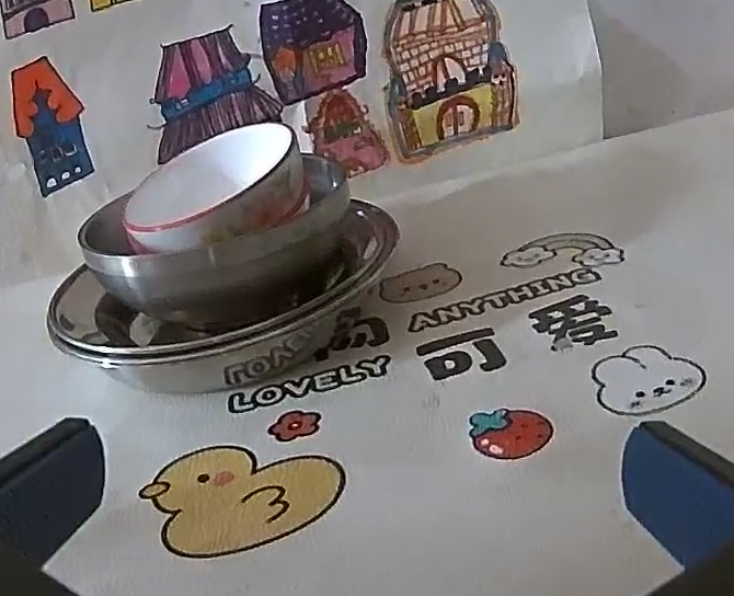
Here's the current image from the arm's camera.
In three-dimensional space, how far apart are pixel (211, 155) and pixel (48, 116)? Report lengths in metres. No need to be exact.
The distance is about 0.14 metres.

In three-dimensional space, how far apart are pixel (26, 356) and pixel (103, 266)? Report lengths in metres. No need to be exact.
The distance is about 0.10 metres.

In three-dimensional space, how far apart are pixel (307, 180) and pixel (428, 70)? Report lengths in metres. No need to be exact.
The distance is about 0.17 metres.

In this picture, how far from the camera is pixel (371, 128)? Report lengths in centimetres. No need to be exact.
50 centimetres or so.

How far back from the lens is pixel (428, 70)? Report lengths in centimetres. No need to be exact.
49 centimetres.

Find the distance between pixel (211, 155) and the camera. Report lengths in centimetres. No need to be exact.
Around 40 centimetres.

